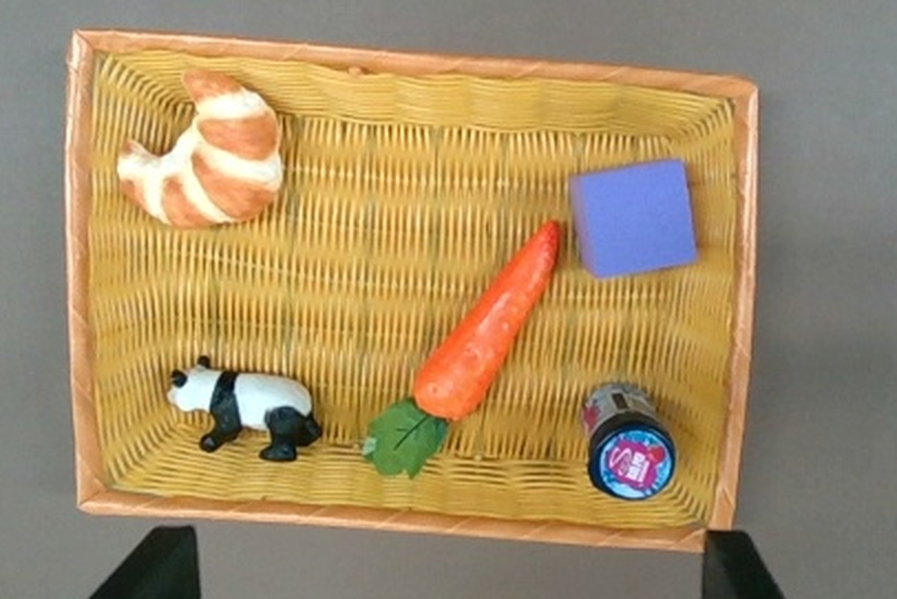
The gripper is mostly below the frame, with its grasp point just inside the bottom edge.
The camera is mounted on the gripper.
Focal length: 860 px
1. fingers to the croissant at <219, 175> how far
38.6 cm
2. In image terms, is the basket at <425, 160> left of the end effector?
yes
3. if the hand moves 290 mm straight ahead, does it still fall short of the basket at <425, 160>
yes
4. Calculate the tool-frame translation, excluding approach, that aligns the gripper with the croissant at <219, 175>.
left 15.7 cm, up 8.0 cm
